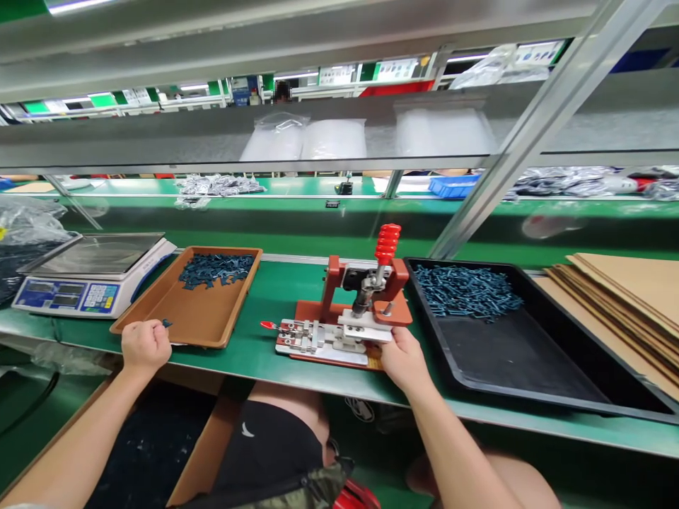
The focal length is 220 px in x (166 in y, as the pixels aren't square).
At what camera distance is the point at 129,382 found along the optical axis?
281 mm

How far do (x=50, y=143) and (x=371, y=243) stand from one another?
62.64 inches

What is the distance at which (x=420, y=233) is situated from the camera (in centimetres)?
164.1

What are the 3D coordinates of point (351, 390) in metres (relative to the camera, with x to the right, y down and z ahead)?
(0.018, 0.311, 0.406)

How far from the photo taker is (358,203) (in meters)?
1.288

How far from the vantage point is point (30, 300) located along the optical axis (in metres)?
0.345

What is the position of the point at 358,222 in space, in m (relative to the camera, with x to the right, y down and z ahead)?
(0.101, -0.264, 1.458)

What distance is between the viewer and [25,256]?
1.315ft

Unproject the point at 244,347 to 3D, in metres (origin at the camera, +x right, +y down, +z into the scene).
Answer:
(-0.190, 0.255, 0.420)

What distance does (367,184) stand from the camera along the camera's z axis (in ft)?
4.944

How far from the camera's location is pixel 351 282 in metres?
0.364

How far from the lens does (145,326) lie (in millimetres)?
315

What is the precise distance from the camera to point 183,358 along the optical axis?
1.240ft

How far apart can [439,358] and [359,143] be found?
56.6 centimetres

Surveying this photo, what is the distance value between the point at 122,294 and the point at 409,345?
0.618 metres
